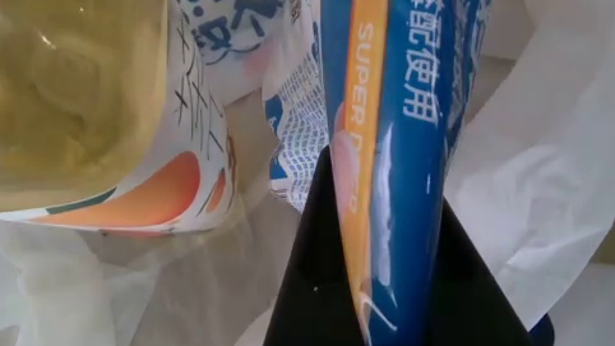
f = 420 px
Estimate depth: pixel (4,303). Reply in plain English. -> Estimated at 17.8cm.
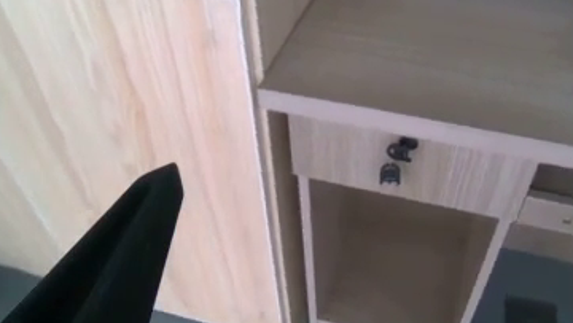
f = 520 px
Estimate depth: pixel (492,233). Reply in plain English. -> Estimated at 68.1cm.
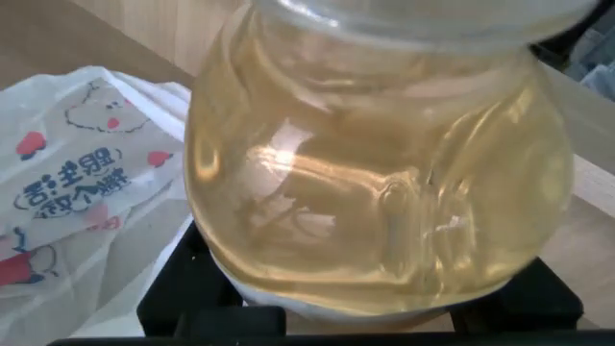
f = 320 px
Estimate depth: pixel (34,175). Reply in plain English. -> Estimated at 29.3cm.
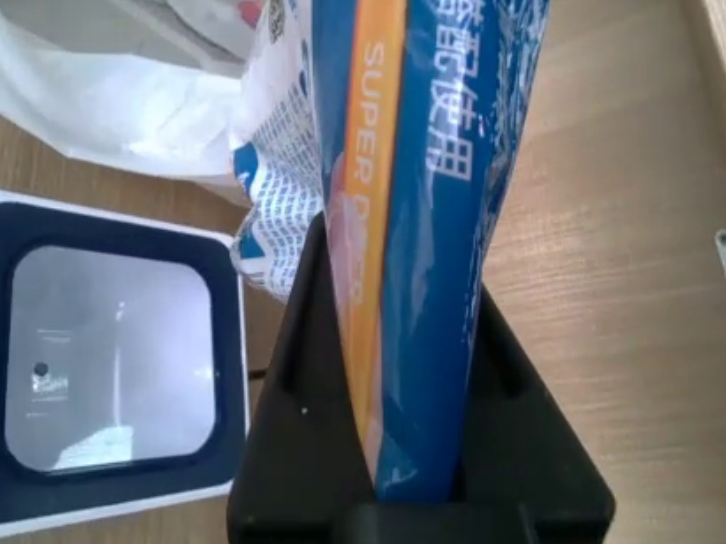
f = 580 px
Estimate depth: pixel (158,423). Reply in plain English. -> Estimated at 17.1cm.
